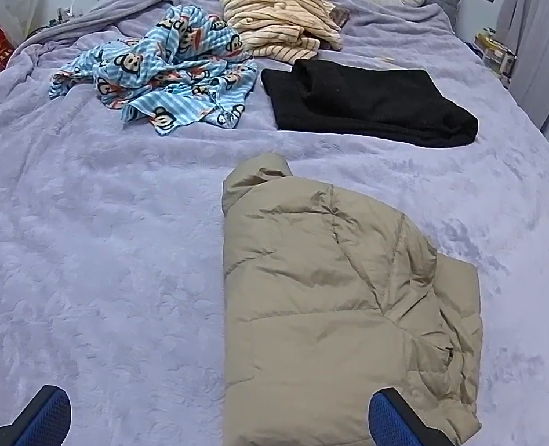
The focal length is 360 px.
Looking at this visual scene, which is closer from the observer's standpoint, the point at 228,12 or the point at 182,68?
the point at 182,68

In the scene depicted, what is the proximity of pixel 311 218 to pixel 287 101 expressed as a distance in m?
0.396

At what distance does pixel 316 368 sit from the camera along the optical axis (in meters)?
0.299

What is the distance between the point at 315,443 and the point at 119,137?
599mm

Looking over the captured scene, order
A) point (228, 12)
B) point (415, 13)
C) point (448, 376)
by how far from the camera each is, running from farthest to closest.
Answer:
1. point (415, 13)
2. point (228, 12)
3. point (448, 376)

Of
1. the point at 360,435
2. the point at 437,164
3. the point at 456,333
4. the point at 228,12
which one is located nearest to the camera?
the point at 360,435

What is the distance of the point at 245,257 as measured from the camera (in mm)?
380

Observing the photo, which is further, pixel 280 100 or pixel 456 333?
pixel 280 100

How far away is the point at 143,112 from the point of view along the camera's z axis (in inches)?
24.77

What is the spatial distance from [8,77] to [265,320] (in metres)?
0.982

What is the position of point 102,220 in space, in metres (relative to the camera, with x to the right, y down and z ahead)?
(-0.258, -0.010, 0.503)

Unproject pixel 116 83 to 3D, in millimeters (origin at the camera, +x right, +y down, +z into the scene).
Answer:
(-323, -314, 684)

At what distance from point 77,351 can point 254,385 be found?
0.752 feet

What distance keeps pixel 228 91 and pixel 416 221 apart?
455 millimetres

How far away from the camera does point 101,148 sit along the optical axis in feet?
1.965

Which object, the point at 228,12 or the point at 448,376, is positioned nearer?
the point at 448,376

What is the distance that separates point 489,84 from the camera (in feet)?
3.370

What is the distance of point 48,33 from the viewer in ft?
2.999

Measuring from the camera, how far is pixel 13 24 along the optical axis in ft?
4.460

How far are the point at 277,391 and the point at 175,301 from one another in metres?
0.199

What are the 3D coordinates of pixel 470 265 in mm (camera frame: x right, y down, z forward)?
(258, 43, 420)

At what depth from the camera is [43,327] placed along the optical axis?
1.229ft

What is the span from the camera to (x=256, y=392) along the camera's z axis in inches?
11.52
